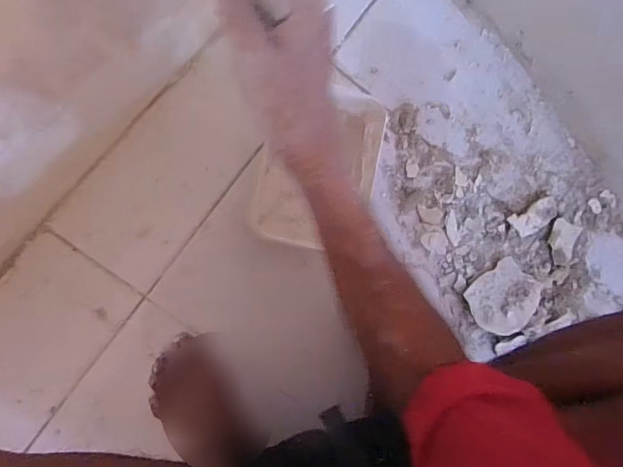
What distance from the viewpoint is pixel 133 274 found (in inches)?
23.70

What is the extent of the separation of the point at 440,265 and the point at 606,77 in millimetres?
322

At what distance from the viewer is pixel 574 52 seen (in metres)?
0.603

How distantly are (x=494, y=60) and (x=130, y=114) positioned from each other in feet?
1.703

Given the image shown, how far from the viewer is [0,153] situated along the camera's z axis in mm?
386

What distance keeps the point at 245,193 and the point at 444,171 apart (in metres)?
0.286

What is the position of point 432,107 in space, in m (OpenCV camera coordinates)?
(0.174, -0.181, 0.657)

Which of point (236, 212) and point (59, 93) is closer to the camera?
point (59, 93)

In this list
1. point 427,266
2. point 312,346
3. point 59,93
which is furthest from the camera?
point 427,266

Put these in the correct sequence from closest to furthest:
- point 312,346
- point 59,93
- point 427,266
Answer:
point 59,93 → point 312,346 → point 427,266

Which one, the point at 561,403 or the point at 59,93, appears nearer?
the point at 59,93

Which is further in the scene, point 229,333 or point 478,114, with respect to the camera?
point 478,114

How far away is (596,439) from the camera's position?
0.539 metres

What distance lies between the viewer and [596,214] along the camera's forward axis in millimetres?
700

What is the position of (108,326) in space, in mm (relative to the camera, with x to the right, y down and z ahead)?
(-266, 123, 601)

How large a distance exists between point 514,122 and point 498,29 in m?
0.135

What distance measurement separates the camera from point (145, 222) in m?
0.602

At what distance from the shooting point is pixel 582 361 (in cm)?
52.5

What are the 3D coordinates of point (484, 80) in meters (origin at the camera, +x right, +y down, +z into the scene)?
(0.253, -0.224, 0.672)

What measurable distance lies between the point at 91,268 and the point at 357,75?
441 mm

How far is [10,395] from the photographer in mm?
581

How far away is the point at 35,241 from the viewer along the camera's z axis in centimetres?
57.7

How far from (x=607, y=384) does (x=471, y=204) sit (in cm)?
28.0
